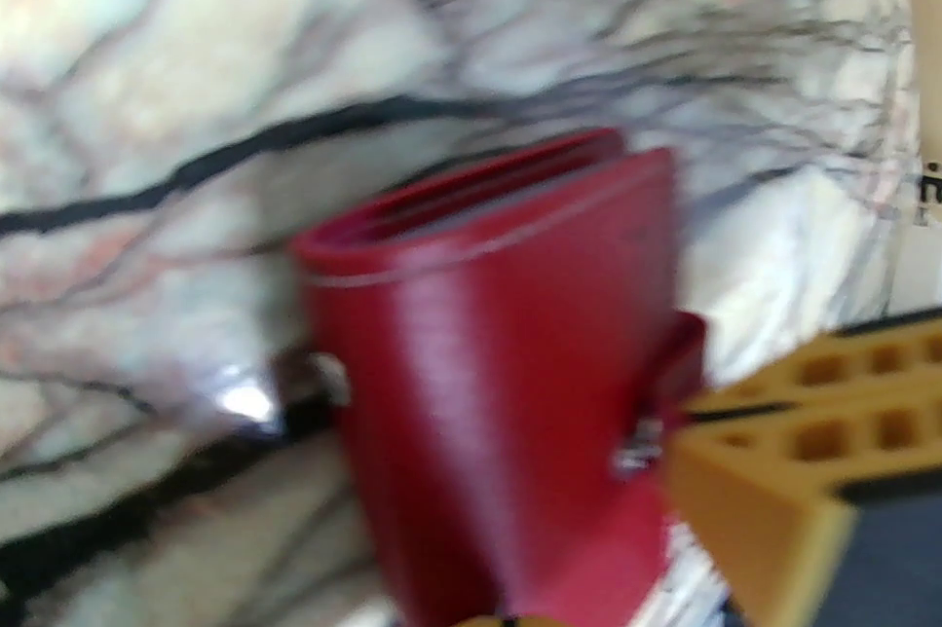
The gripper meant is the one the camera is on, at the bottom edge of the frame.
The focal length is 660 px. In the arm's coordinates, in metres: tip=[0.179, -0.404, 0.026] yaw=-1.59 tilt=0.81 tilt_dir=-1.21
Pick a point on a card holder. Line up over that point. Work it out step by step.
Card holder: pixel (493, 315)
Going straight down, the gripper lands at: (404, 573)
Error right in the picture ≈ -0.001 m
Error up in the picture ≈ 0.048 m
Picture right, in the arm's axes = (cos(yaw), sin(yaw)) = (cos(-1.59), sin(-1.59)) = (-0.019, -1.000)
Picture up, in the arm's axes = (-sin(yaw), cos(yaw)) = (1.000, -0.019)
Move = error right · picture right + error up · picture up = -0.001 · (-0.019, -1.000) + 0.048 · (1.000, -0.019) = (0.048, 0.000) m
Target = tip + move = (0.179, -0.404) + (0.048, 0.000) = (0.227, -0.404) m
Length of the move = √(0.048² + 0.000²) = 0.048 m
Lined up to begin with (within 0.02 m)? 0.048 ≥ 0.02, so no
